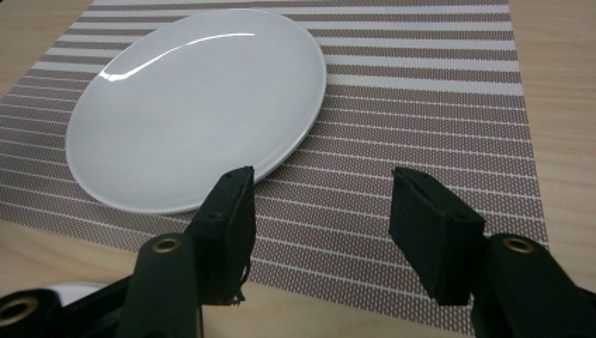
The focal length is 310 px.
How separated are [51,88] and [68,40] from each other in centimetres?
8.1

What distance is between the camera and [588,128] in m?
0.18

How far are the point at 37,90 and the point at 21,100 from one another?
0.02 meters

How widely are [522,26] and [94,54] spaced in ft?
1.29

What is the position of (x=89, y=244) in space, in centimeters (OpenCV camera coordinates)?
(-13.5, 4.9, 19.7)

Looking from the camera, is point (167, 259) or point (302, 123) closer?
point (167, 259)

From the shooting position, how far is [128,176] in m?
0.21

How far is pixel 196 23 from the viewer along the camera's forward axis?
28.4cm

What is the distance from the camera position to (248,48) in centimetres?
26.8

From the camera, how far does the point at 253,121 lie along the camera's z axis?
224 millimetres

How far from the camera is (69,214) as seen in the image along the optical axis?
212 millimetres

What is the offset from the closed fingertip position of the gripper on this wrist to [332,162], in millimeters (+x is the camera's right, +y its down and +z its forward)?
(14, -10, 86)

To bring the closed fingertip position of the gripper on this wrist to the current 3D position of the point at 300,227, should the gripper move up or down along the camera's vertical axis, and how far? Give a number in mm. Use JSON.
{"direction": "down", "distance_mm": 28}

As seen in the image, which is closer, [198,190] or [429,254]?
[429,254]

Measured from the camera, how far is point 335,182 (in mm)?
190

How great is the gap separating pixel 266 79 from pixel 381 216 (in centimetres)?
14.1

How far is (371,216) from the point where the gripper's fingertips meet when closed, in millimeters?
74

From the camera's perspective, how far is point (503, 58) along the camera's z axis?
0.723 feet

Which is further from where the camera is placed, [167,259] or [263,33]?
[263,33]

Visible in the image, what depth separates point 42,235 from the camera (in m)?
0.21

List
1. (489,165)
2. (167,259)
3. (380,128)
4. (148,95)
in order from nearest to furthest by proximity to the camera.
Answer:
(167,259) < (489,165) < (380,128) < (148,95)

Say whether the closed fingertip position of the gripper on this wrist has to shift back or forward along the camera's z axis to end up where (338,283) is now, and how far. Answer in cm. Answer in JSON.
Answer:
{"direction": "forward", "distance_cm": 4.7}

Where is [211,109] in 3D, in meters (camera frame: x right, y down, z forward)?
(-0.067, -0.046, 0.239)

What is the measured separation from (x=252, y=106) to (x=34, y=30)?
33.1cm

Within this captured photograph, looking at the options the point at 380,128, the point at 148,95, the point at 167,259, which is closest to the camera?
the point at 167,259

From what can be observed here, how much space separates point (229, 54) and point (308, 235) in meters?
0.18

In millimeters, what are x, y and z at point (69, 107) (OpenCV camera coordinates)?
(-206, -55, 274)
